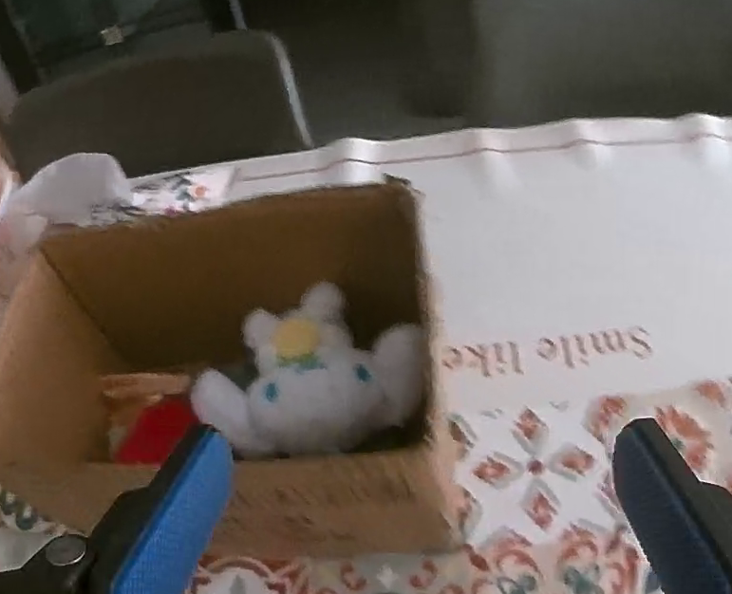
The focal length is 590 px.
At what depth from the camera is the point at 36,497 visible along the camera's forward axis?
0.857 ft

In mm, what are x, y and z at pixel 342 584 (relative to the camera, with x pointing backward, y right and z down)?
(-316, -17, 170)

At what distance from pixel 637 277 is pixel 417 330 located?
0.660 feet

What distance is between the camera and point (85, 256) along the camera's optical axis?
328 millimetres

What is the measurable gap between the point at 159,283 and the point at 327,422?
0.447 feet

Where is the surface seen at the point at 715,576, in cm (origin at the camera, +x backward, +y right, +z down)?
(-6.6, 4.9, 4.1)

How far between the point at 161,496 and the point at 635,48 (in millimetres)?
624

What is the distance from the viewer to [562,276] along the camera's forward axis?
0.423 metres

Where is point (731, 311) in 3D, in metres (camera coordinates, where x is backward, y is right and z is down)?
(-0.371, 0.268, 0.013)

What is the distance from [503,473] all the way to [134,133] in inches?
19.97

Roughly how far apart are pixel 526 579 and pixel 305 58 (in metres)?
2.141

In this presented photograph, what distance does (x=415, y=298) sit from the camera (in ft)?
1.148

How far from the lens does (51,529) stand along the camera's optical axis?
0.366 m

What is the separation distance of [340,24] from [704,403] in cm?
231.4

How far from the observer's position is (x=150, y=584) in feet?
0.265

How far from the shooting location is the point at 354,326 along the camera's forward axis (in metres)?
0.370

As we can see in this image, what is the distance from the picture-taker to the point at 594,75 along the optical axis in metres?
0.550

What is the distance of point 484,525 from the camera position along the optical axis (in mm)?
323

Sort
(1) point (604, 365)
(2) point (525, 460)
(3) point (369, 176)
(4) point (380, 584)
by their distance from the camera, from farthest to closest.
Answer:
1. (3) point (369, 176)
2. (1) point (604, 365)
3. (2) point (525, 460)
4. (4) point (380, 584)

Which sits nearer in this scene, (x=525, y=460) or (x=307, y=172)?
(x=525, y=460)

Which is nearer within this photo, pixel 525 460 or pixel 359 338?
pixel 525 460

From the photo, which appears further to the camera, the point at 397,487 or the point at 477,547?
the point at 477,547

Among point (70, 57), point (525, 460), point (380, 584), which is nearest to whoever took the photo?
point (380, 584)
